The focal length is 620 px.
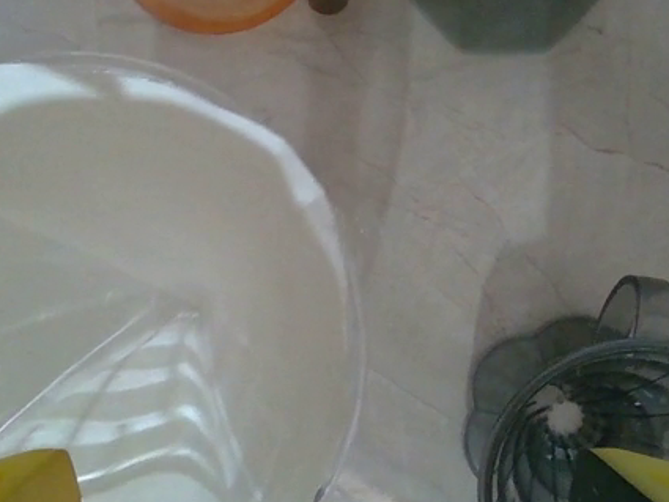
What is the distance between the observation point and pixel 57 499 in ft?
0.28

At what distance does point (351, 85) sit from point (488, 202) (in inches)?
3.28

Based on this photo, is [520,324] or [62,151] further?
[520,324]

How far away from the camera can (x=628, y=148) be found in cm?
28.2

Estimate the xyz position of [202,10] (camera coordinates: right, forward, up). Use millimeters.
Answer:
(-63, 290, 114)

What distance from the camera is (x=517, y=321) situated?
290 mm

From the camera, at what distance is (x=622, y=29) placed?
280 mm

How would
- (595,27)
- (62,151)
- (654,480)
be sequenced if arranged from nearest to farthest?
(654,480), (62,151), (595,27)

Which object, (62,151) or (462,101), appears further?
(462,101)

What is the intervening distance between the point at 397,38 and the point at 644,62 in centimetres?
11.1

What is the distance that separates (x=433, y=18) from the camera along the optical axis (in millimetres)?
284

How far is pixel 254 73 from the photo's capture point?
0.955 feet

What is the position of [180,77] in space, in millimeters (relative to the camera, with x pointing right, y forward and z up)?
(-74, 293, 83)

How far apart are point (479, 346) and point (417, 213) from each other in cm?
6.9

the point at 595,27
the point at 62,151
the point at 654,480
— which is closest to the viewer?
the point at 654,480

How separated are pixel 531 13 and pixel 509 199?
0.08 metres

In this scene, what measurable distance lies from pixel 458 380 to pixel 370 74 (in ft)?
0.49

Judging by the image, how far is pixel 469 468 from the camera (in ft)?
0.97

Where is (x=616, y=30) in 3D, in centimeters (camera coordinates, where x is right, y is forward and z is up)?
(12.7, 28.0, 9.9)

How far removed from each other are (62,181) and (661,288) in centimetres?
19.8

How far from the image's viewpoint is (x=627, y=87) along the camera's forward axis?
0.28m

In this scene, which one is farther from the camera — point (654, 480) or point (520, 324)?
point (520, 324)

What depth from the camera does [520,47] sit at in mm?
282
